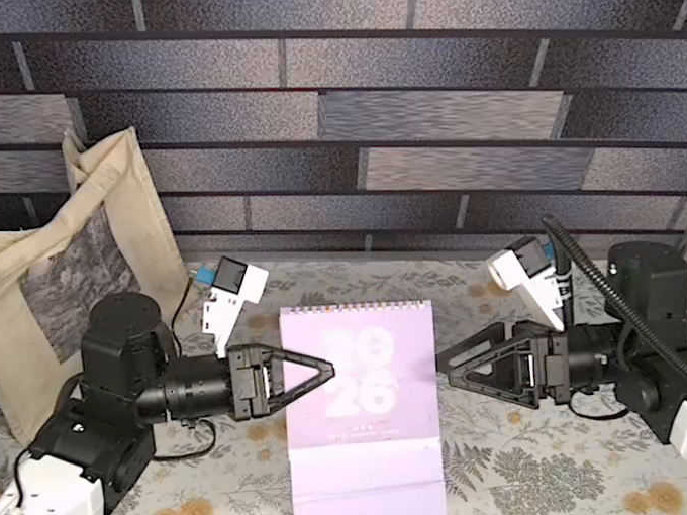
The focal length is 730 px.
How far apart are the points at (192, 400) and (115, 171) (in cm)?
45.0
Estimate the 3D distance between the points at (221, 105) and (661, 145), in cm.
67.0
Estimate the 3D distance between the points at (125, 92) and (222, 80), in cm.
14.0
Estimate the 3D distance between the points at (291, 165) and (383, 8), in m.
0.277
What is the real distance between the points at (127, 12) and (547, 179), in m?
0.677
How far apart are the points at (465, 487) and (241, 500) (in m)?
0.295
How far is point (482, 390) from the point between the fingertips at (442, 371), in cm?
4.8
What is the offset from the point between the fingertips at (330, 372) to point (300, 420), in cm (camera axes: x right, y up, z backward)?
-2.9, -4.3, 2.0
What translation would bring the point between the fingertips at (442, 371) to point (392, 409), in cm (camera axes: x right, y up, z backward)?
-4.4, -3.8, -1.6
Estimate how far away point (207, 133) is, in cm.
109.9
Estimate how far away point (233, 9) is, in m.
0.954
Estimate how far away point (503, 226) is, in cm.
124.1
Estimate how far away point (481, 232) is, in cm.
125.5
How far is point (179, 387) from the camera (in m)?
0.640
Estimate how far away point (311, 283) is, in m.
1.203
